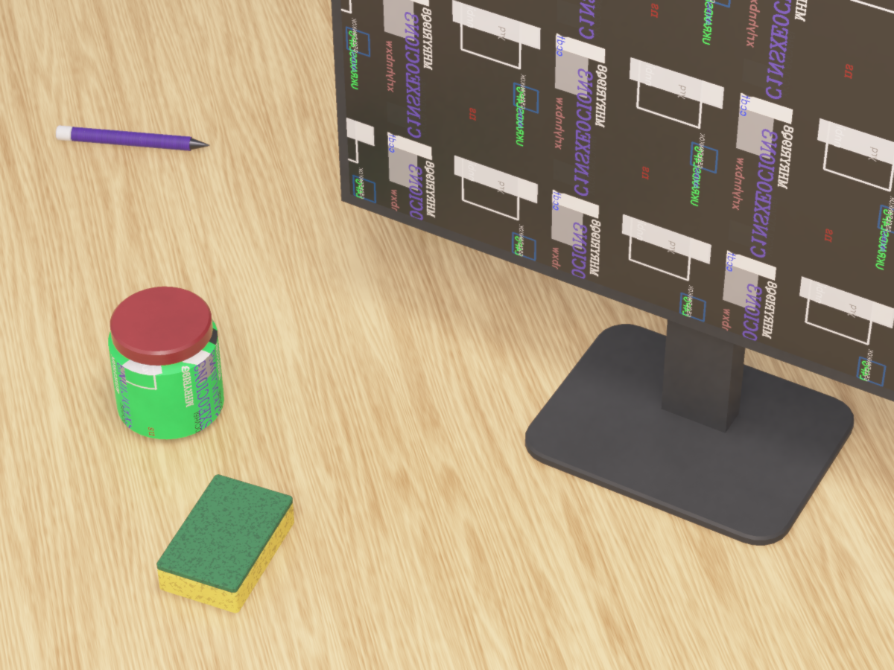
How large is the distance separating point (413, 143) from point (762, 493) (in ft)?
1.23

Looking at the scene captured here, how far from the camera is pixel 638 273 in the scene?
1.85 meters

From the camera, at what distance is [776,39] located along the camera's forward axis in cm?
165.0

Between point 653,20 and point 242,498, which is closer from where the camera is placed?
point 653,20

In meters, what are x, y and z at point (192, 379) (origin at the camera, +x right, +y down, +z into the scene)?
(-0.194, 0.034, 1.898)

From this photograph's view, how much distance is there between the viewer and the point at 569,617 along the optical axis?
1.80m

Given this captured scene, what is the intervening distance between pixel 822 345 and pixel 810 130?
0.620 ft

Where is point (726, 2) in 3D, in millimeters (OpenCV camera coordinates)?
(186, -221, 1652)

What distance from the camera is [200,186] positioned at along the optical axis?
2166 millimetres

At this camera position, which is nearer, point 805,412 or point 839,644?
point 839,644

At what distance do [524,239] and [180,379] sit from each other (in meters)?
0.28

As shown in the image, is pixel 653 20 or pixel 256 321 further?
pixel 256 321

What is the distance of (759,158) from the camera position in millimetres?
1721

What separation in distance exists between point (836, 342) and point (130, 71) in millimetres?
797

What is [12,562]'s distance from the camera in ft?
6.06

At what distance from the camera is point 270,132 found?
2.22 meters

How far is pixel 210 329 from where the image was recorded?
1.90 m
